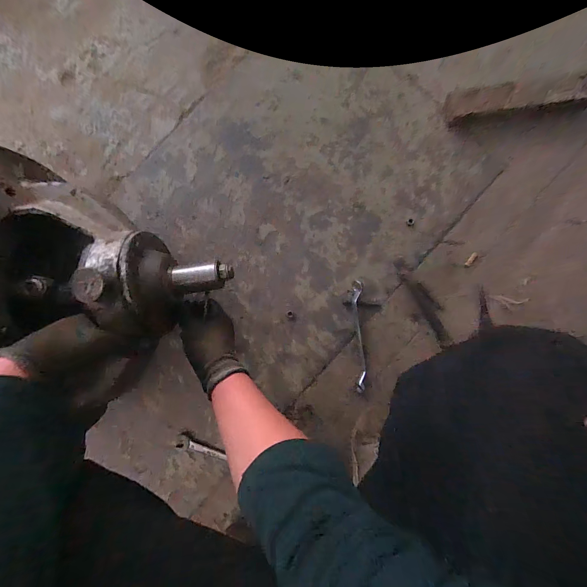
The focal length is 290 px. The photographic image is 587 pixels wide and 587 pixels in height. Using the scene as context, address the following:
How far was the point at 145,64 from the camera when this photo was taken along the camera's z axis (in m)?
0.73

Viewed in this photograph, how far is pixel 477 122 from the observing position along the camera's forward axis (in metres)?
0.67

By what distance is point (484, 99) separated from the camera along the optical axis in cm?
64.9

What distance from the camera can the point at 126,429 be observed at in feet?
2.18

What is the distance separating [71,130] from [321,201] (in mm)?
630

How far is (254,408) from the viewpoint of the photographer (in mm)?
374

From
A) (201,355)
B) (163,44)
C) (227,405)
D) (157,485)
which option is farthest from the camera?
(163,44)

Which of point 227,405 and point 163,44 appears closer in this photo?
point 227,405

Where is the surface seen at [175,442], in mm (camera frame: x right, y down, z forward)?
(-269, 343, 677)

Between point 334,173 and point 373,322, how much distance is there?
37.2cm

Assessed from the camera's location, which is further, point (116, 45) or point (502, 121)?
point (116, 45)

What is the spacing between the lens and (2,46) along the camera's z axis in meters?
0.76

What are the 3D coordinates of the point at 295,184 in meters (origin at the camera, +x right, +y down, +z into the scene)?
(0.006, -0.263, 0.699)

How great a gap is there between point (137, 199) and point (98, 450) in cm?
56.5

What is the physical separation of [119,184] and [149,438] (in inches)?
23.48

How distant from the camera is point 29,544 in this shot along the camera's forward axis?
0.27 m

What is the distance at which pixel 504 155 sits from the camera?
67.6 cm

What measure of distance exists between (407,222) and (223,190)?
0.44 meters

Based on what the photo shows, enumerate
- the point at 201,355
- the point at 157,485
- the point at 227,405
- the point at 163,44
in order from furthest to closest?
1. the point at 163,44
2. the point at 157,485
3. the point at 201,355
4. the point at 227,405

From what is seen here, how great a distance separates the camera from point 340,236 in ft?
2.26

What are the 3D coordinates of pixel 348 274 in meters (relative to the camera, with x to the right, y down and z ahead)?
(0.132, -0.045, 0.682)

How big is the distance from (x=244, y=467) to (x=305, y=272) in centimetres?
43.1
